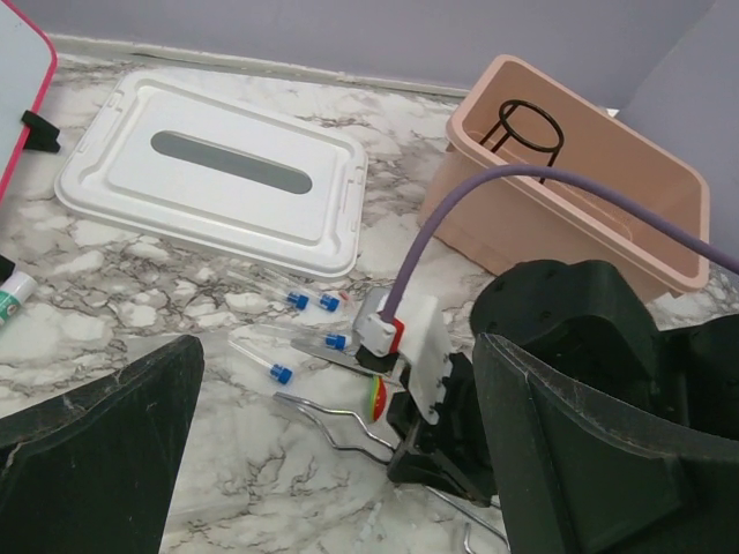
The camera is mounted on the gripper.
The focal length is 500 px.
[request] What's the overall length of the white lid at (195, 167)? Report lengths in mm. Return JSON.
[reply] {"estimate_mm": 289}
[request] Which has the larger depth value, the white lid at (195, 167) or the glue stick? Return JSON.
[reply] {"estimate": "white lid"}
